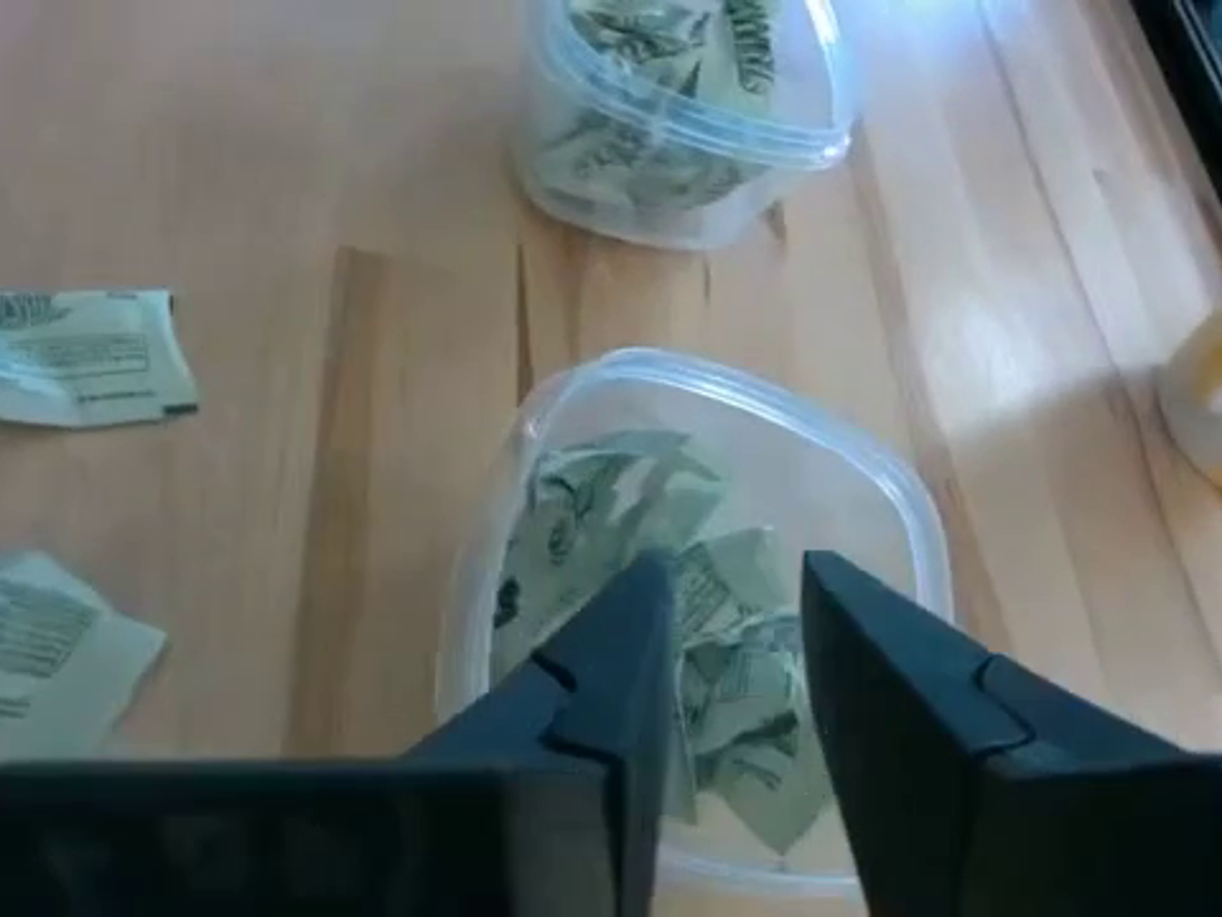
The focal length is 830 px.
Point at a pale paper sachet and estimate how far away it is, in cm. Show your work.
Location: (52, 357)
Edge pixels: (28, 422), (33, 295)
Size in pixels = √((33 - 28)² + (422 - 295)²) = 127 px
Real size ≈ 2.5 cm
Distance from the camera = focal length × real size / size in pixels = 830 × 2.5 / 127 = 16.3 cm
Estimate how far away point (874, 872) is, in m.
0.081
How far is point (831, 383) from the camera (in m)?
0.249
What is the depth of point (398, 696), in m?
0.163
